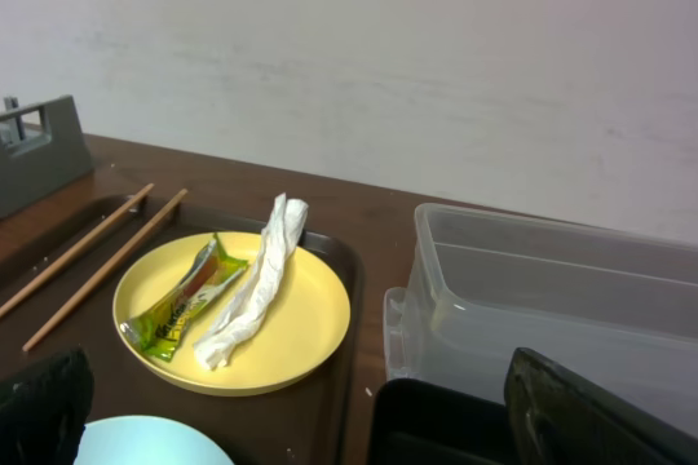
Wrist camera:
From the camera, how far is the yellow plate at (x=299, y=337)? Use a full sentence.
Along the camera's viewing axis, the yellow plate is 12.8 inches out.
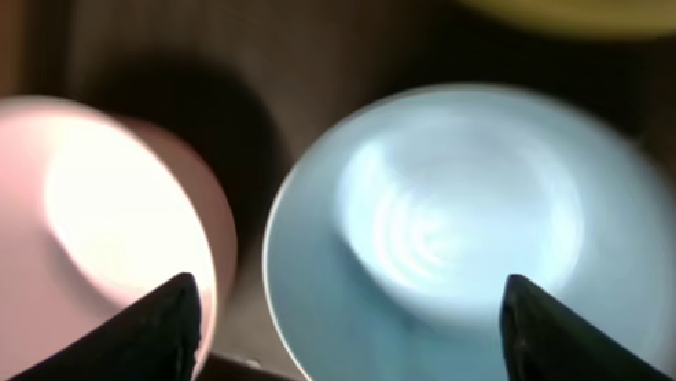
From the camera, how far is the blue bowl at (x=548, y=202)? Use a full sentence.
Along the camera's viewing axis, the blue bowl is 6.8 inches out.
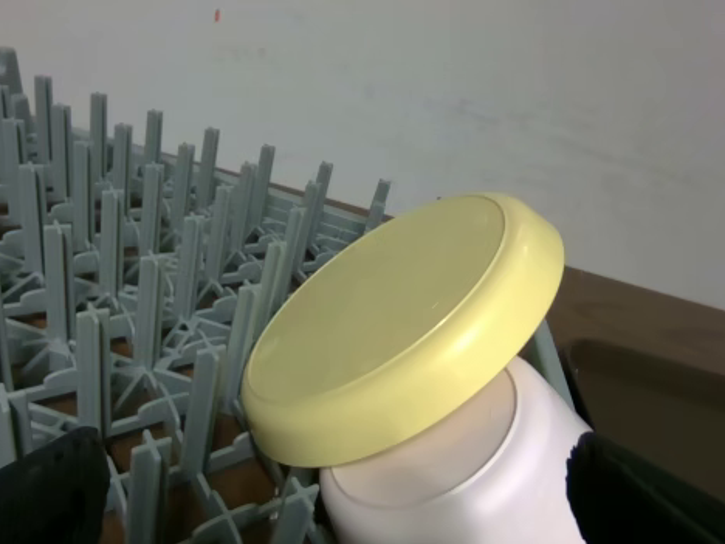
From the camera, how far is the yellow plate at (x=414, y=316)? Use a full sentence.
Along the camera's viewing axis, the yellow plate is 8.0 inches out.
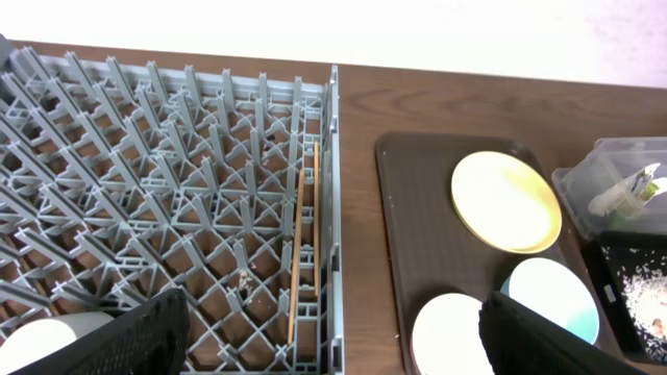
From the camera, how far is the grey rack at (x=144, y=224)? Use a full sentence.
Along the camera's viewing axis, the grey rack is 17.1 inches out.
